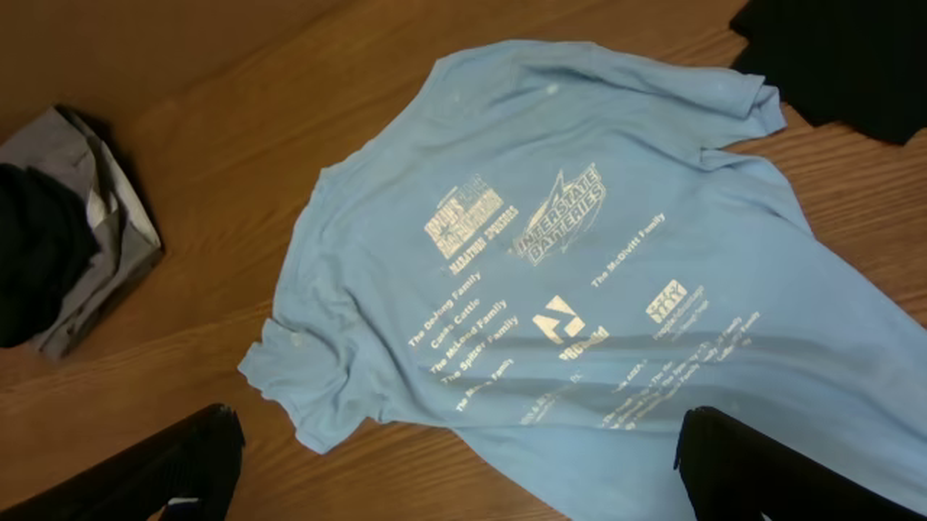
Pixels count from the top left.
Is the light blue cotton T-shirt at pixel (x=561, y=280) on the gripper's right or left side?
Right
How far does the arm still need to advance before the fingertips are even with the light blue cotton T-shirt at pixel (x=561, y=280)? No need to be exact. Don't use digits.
Thirty-five centimetres
